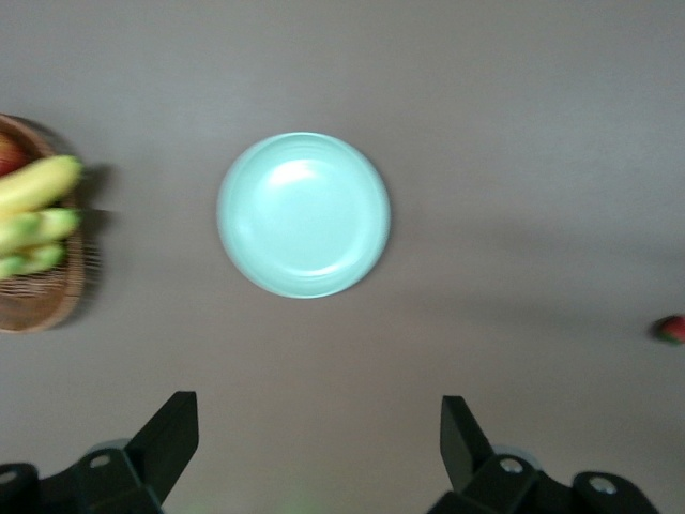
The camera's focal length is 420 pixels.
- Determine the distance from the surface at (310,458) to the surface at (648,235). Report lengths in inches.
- Roughly 21.3 inches
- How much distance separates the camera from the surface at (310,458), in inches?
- Roughly 23.7 inches
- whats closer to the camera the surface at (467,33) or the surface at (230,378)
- The surface at (467,33)
